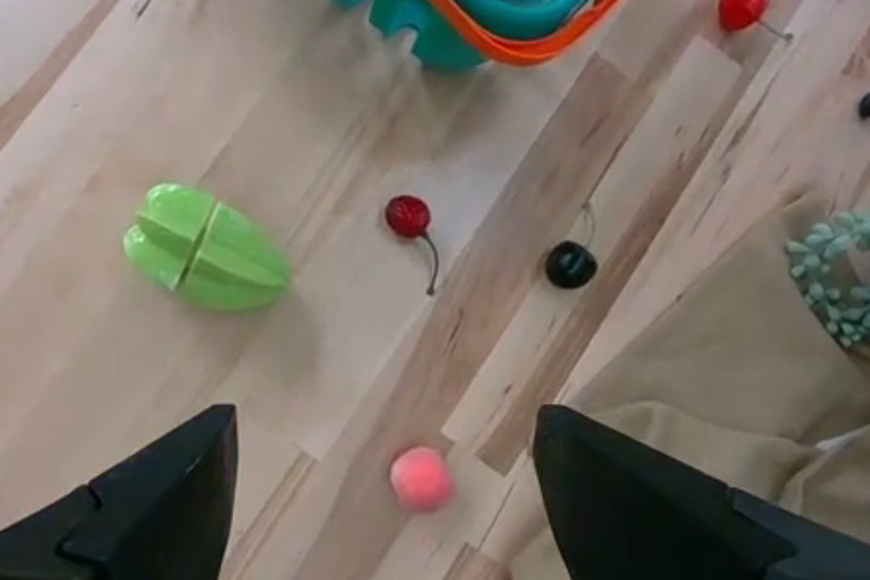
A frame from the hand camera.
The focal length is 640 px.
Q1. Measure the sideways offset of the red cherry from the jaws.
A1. 2.3 cm to the right

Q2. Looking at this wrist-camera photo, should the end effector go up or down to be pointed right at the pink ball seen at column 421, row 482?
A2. Down

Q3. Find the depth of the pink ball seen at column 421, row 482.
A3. About 31.6 cm

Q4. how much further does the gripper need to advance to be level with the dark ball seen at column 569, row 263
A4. About 23.6 cm

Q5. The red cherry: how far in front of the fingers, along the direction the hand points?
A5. About 23.7 cm

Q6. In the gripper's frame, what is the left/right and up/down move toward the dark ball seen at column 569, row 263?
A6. 11.0 cm to the right / 2.9 cm down

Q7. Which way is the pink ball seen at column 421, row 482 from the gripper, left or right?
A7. Right

